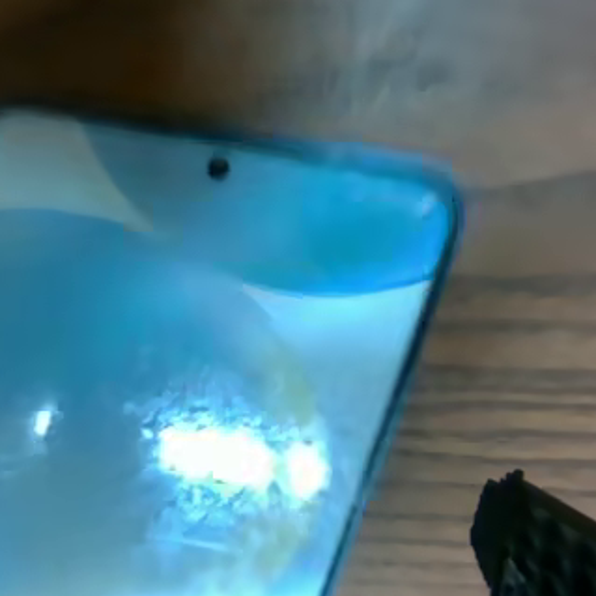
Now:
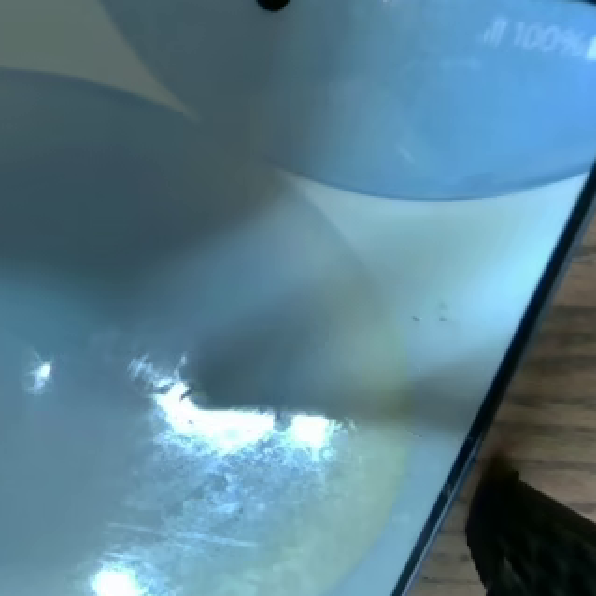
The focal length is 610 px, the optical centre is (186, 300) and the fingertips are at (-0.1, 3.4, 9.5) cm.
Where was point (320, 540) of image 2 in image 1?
[264, 541]
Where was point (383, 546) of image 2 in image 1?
[312, 547]
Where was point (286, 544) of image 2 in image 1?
[239, 544]
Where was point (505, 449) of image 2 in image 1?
[400, 471]
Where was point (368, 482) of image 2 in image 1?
[298, 496]
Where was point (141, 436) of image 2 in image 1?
[130, 461]
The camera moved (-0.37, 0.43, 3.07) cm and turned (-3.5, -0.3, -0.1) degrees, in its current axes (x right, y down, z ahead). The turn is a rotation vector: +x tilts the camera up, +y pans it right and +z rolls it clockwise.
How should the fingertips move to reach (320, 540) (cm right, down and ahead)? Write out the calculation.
In image 1: (264, 541)
Lens distortion: small
Without the rotation = (264, 541) rotated by (3.5, 0.3, 0.1) degrees = (265, 499)
Parallax in x = 265 - 320 = -55 px
Pixels from centre = 265 - 186 = 79 px
Depth = (focal length · move right - pixels from centre · move ahead) / parallax = (610 · (-0.37) - 79 · 3.07) / (-55) = (-225.7 - 242.53) / (-55) = -468.23 / (-55) = 8.5 cm
Right of the camera = (x - centre x) · depth / focal length = (320 - 186) · 8.5 / 610 = 1.9 cm
Down from the camera = (y - centre y) · depth / focal length = (540 - 300) · 8.5 / 610 = 3.3 cm
From the fingertips = (right, down, depth) - fingertips = (1.9, 3.3, 8.5) - (-0.1, 3.4, 9.5) = (2.0, -0.1, -1.0) cm
Between the fingers? yes
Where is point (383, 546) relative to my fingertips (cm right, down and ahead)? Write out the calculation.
In image 1: (312, 547)
Lens distortion: small
Without the rotation = (312, 547) rotated by (3.5, 0.3, 0.1) degrees = (312, 505)
Parallax in x = 312 - 383 = -71 px
Pixels from centre = 312 - 186 = 126 px
Depth = (focal length · move right - pixels from centre · move ahead) / parallax = (610 · (-0.37) - 126 · 3.07) / (-71) = (-225.7 - 386.82) / (-71) = -612.52 / (-71) = 8.6 cm
Right of the camera = (x - centre x) · depth / focal length = (383 - 186) · 8.6 / 610 = 2.8 cm
Down from the camera = (y - centre y) · depth / focal length = (546 - 300) · 8.6 / 610 = 3.5 cm
From the fingertips = (right, down, depth) - fingertips = (2.8, 3.5, 8.6) - (-0.1, 3.4, 9.5) = (2.9, 0.1, -0.9) cm
Between the fingers? maybe
